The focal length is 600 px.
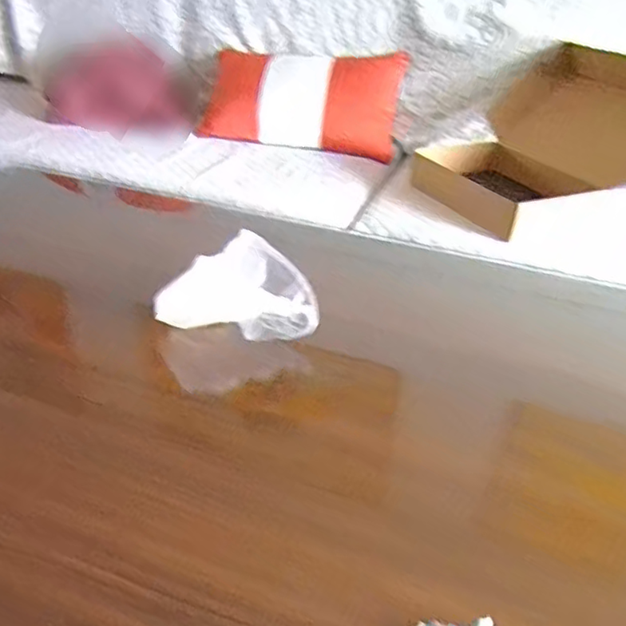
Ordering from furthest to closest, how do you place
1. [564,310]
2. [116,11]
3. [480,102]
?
[116,11] → [480,102] → [564,310]

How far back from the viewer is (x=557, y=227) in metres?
1.235

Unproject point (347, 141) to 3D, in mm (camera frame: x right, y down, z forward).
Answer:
(96, -472, 1656)

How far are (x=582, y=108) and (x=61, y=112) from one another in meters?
1.381

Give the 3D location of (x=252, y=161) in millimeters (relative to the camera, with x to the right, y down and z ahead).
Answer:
(-156, -393, 1560)

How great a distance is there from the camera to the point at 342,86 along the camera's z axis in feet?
5.392

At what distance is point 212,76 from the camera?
6.153 ft

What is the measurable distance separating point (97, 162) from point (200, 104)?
53.2cm

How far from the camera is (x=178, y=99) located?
1.831 meters

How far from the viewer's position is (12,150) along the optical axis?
1489 mm

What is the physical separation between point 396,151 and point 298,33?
1.507 feet

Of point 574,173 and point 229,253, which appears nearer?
point 229,253

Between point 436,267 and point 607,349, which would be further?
point 436,267

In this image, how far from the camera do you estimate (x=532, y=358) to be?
86.3 centimetres

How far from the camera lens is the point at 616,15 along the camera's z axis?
148.4 cm

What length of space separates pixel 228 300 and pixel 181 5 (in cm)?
145.3

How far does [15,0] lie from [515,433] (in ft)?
6.710

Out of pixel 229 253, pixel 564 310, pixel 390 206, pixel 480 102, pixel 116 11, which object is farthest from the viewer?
pixel 116 11

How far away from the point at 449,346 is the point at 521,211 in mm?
486

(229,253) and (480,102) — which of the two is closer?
(229,253)

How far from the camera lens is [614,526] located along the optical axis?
2.466ft

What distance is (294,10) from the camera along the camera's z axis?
1728 millimetres

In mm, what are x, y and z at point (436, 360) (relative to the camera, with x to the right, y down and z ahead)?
(186, 72, 905)
